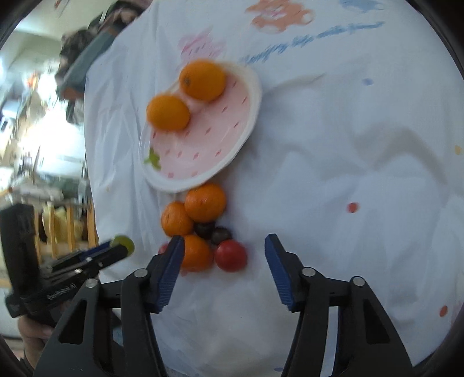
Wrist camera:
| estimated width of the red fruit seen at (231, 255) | 3 centimetres |
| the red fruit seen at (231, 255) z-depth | 16 centimetres |
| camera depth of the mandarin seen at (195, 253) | 17 centimetres |
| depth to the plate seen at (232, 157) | 16 centimetres |
